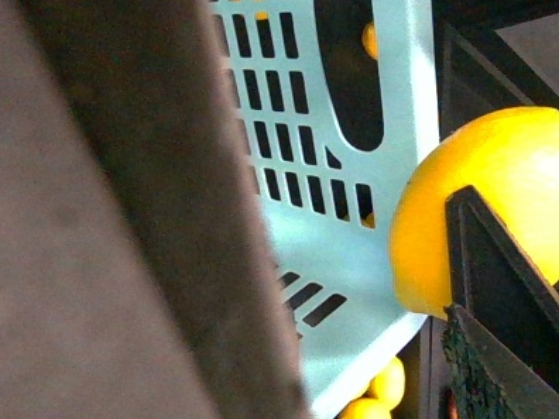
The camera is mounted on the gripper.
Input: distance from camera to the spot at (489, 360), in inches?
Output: 3.3
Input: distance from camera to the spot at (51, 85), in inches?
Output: 5.3
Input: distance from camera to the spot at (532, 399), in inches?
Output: 3.0
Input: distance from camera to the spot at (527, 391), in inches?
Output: 3.0
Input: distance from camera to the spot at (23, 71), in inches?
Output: 5.1
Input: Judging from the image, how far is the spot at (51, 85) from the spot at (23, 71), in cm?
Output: 0.7
